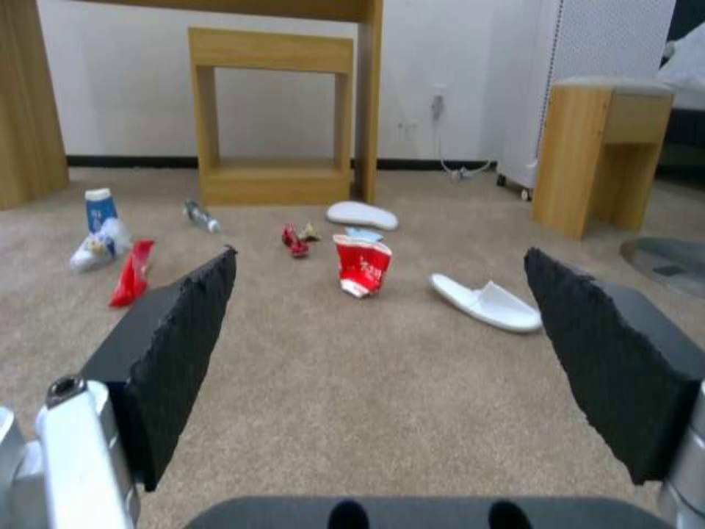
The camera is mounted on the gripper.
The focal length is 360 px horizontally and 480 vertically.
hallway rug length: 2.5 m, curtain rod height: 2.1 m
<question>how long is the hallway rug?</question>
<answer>the hallway rug is 2.5 m long.</answer>
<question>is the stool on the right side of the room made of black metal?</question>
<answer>no, the stool on the right is light wood with a pale seat on top.</answer>
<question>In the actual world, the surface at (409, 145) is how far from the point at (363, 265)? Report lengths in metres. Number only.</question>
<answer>1.39</answer>
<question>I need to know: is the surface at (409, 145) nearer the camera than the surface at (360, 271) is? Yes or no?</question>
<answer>No</answer>
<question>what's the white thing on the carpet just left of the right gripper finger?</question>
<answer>a white slipper</answer>
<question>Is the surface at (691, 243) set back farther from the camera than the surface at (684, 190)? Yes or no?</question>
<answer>No</answer>
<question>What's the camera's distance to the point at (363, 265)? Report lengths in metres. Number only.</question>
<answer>0.87</answer>
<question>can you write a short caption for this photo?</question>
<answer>a robot gripper faces a carpeted floor scattered with litter and slippers, with wooden furniture behind.</answer>
